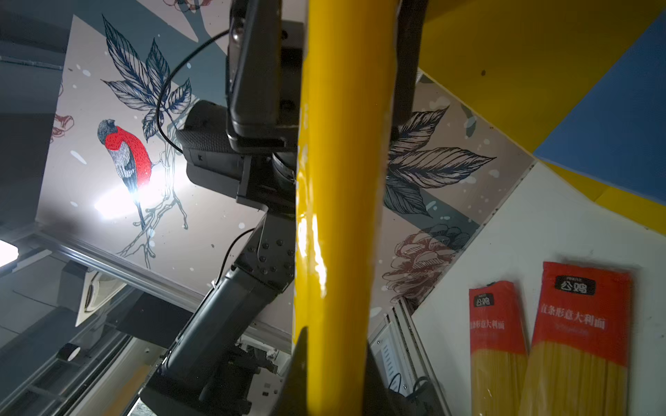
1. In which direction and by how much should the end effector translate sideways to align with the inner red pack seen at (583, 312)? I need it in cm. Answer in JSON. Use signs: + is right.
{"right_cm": 31.9}
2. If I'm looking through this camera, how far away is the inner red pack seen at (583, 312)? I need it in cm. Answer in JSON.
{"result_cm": 29.2}
